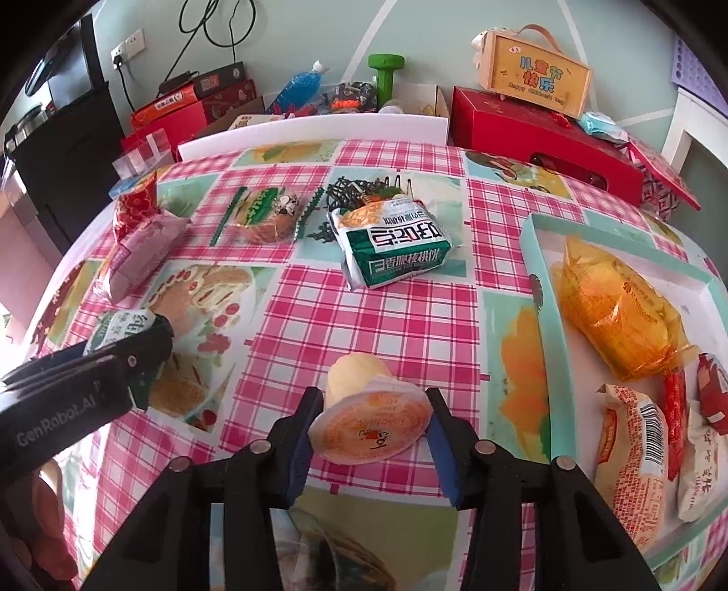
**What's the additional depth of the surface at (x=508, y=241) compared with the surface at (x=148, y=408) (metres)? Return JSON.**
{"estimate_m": 0.062}

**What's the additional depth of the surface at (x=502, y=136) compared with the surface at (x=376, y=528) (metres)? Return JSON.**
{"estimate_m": 0.192}

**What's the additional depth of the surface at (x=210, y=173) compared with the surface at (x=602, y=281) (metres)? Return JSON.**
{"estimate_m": 0.138}

